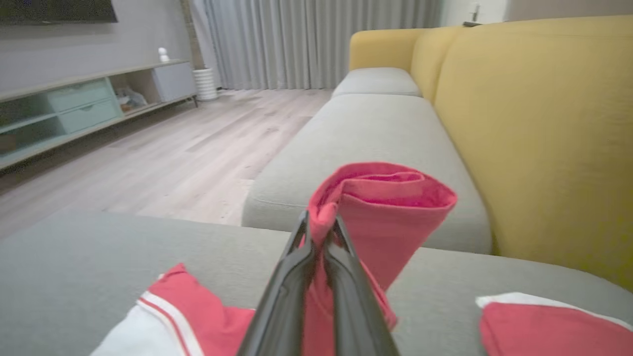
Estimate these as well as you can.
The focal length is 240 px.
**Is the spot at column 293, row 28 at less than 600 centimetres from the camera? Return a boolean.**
true

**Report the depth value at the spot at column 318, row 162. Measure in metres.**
0.633 metres

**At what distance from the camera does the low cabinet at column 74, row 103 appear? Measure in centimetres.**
158.8 centimetres

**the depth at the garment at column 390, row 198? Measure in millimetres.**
144 millimetres

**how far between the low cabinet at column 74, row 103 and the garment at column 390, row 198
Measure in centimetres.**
232.4 centimetres

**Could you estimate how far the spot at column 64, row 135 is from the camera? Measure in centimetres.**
156.5 centimetres

